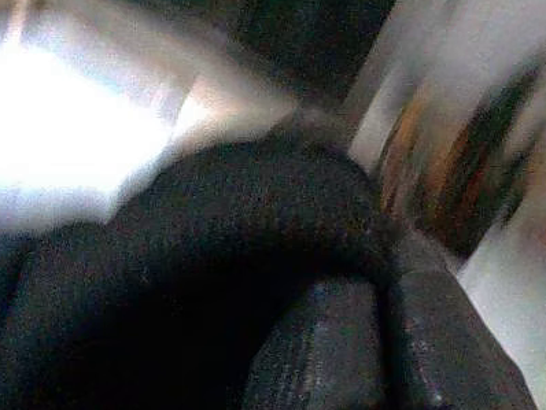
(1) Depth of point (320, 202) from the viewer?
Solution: Approx. 0.076 metres
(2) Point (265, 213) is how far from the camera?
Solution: Approx. 0.073 metres
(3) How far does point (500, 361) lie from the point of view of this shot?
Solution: Approx. 0.063 metres
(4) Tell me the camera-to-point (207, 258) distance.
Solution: Approx. 0.072 metres
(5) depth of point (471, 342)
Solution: Approx. 0.063 metres
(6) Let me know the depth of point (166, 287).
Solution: Approx. 0.072 metres
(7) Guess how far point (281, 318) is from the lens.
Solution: Approx. 0.071 metres
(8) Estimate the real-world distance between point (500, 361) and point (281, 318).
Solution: Approx. 0.027 metres
